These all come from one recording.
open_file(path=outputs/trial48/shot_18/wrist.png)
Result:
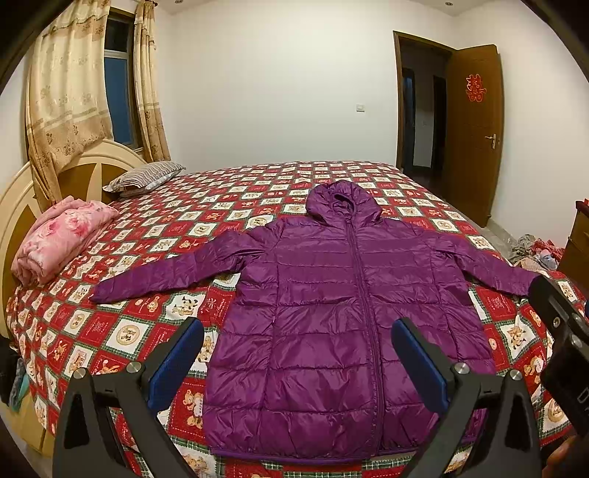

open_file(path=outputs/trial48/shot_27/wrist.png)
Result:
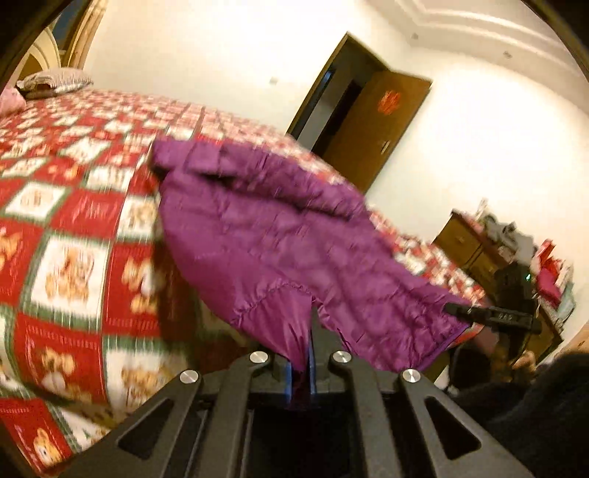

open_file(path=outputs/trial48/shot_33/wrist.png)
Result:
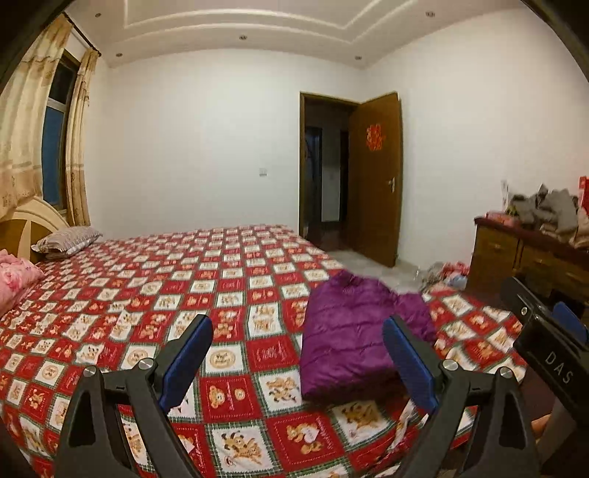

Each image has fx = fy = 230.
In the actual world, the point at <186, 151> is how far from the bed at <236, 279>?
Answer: The vector from the point at <186, 151> to the bed at <236, 279> has a length of 194.2 cm.
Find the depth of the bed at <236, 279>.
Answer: The depth of the bed at <236, 279> is 81.8 cm.
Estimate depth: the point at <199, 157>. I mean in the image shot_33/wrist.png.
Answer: From the lens, the point at <199, 157> is about 211.9 cm away.
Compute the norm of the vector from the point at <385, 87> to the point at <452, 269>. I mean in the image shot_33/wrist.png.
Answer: distance from the point at <385, 87> to the point at <452, 269> is roughly 225.2 cm
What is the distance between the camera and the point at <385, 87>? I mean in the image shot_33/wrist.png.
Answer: Along the camera's viewing axis, the point at <385, 87> is 210.6 cm out.
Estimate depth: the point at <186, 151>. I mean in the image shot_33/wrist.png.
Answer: The point at <186, 151> sits 204.2 cm from the camera.
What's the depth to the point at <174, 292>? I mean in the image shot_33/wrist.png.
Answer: From the lens, the point at <174, 292> is about 72.1 cm away.
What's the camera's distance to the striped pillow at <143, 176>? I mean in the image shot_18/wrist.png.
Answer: The striped pillow at <143, 176> appears at a camera distance of 125.5 cm.
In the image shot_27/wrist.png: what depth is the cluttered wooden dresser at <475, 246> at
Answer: The cluttered wooden dresser at <475, 246> is at a depth of 105.0 cm.
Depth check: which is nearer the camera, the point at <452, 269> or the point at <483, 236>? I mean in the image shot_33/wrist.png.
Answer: Between the point at <452, 269> and the point at <483, 236>, the one more in the foreground is the point at <483, 236>.
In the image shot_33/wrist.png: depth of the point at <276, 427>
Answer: The distance from the camera to the point at <276, 427> comes out to 27.9 cm.
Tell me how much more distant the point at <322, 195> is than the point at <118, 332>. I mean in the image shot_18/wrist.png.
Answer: With the point at <118, 332> set to zero depth, the point at <322, 195> sits at 41.4 cm.
